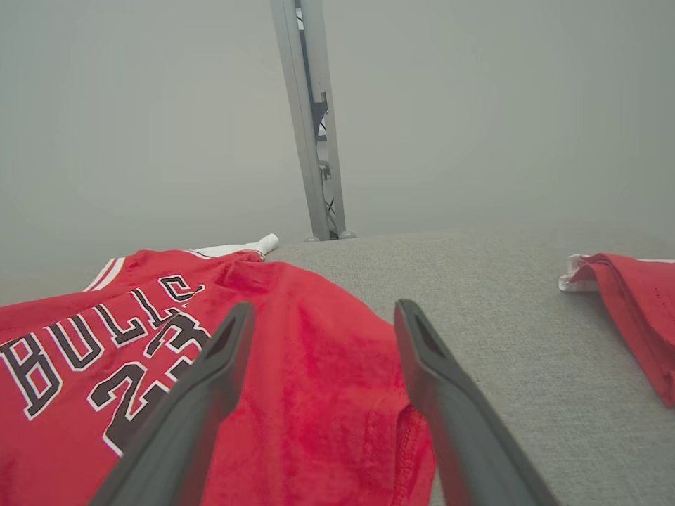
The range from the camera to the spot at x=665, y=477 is 15.3 cm.
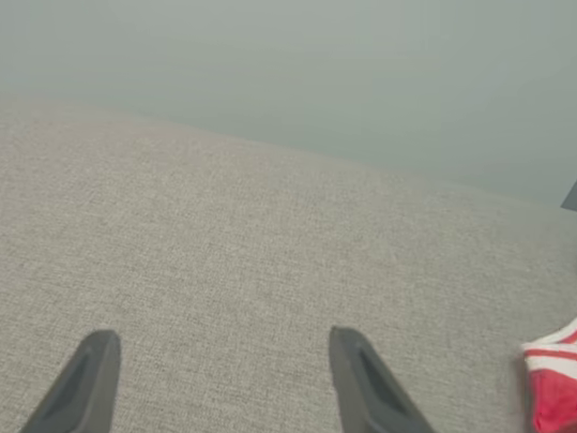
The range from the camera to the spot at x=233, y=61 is 67.0 cm.
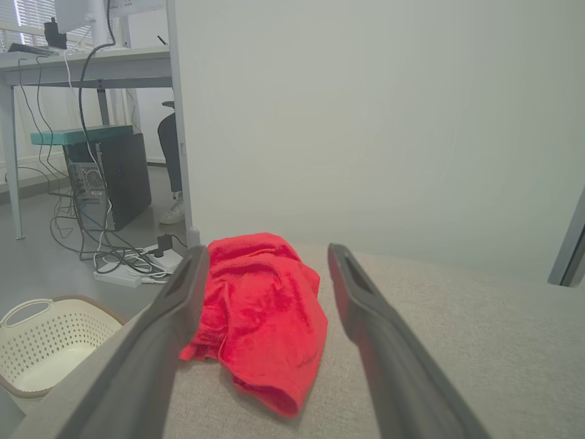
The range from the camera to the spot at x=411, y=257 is 77.8 cm.
